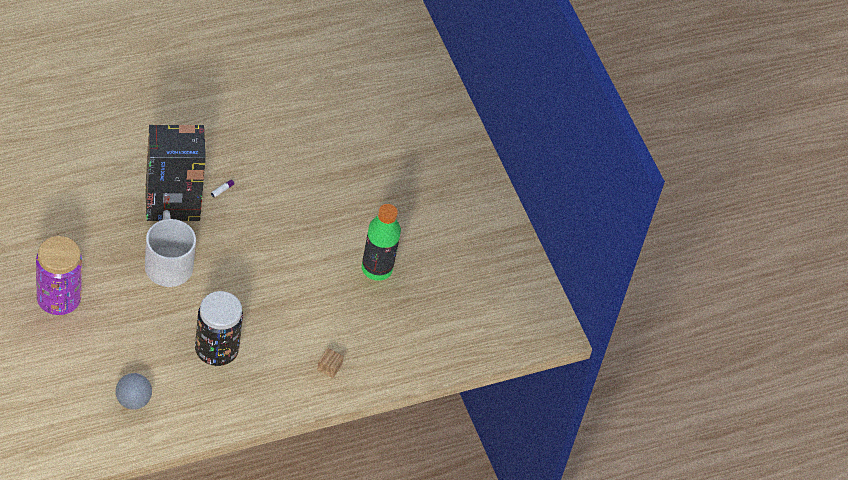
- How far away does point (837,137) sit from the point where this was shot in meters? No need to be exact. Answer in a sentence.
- That's 5.1 metres.
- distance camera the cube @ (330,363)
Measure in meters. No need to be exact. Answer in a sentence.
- I'd estimate 3.8 metres.
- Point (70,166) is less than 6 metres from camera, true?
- yes
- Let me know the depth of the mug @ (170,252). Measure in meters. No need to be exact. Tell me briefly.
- 3.9 metres from the camera.
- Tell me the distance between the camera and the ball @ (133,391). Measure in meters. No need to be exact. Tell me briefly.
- Roughly 3.7 metres from the viewpoint.
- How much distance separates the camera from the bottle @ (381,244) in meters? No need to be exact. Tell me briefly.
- 3.8 metres from the camera.
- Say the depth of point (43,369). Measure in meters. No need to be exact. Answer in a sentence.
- That's 3.7 metres.
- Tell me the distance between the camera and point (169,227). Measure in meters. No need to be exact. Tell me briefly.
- Approximately 3.9 metres.
